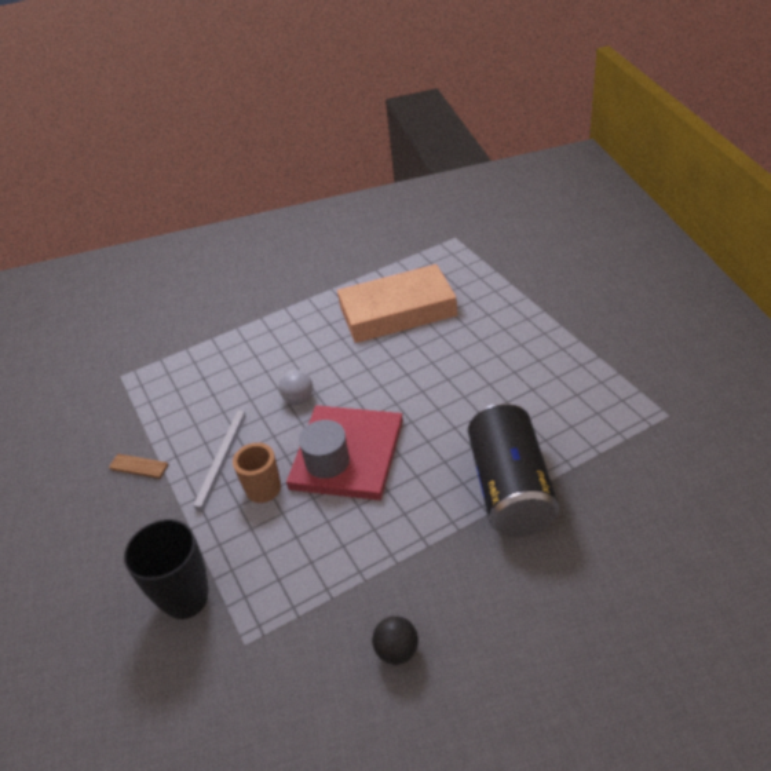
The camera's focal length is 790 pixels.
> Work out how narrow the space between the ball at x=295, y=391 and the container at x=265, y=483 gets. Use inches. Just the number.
3.6
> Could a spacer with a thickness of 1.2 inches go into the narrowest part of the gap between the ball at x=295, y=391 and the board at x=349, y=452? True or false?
False.
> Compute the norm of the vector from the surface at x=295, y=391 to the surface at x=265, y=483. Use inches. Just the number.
5.2
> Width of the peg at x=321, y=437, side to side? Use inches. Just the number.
1.9
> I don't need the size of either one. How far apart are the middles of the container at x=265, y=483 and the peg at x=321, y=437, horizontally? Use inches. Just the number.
2.8
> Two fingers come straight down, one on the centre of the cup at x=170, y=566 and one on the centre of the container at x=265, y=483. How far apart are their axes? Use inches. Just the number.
5.5
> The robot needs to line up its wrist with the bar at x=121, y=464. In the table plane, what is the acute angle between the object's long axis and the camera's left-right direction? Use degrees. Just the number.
16
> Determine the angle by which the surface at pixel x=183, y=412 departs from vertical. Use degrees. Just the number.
90
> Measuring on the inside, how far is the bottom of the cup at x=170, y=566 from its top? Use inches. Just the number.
3.2
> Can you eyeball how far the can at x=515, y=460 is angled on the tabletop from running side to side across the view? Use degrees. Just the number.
84
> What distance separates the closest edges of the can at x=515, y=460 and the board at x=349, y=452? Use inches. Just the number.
3.1
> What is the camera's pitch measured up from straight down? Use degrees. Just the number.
46
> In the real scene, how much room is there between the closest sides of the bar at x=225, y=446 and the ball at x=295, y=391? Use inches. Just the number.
1.7
